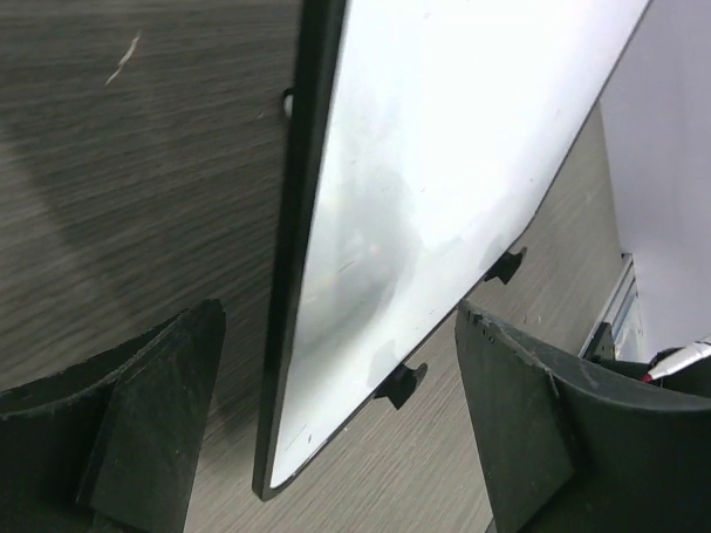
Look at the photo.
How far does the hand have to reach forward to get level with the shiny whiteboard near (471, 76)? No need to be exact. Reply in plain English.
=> Ignoring sideways offset, the shiny whiteboard near (471, 76) is ahead of the fingertips along the approach axis by 3 cm.
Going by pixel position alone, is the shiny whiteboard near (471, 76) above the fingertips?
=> Yes.
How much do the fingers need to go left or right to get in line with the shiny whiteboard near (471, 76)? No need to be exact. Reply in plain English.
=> The off-center distance of the shiny whiteboard near (471, 76) from the gripper centerline is 3 cm right.
